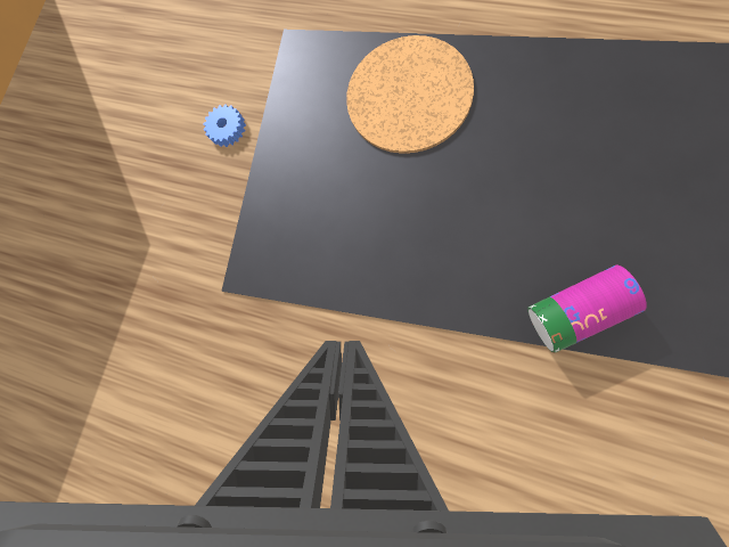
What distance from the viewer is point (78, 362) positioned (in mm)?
387

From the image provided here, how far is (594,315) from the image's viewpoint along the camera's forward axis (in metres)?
0.286

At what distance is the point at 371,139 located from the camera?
1.211 ft

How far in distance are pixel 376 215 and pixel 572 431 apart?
7.88 inches

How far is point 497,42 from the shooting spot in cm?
36.9

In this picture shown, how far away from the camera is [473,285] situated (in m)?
0.335

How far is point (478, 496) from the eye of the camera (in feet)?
1.017

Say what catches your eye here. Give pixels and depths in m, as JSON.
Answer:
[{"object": "gear", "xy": [222, 120], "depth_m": 0.399}, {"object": "coaster", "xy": [410, 94], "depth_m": 0.370}, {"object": "battery", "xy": [587, 308], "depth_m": 0.287}]

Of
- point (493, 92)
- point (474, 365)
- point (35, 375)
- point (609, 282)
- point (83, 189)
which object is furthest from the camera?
point (83, 189)

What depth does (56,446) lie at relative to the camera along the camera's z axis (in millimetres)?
376

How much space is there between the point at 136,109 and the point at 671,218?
17.40 inches

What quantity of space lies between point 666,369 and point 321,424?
0.292 metres

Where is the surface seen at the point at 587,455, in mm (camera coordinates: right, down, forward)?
(143, 116, 303)

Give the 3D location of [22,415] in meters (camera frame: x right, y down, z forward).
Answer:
(-0.281, 0.116, 0.387)

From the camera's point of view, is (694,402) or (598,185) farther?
(598,185)

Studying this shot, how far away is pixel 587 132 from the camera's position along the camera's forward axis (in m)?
0.341

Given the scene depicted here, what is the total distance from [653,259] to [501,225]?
0.101 metres

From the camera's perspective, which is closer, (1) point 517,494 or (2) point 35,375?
(1) point 517,494
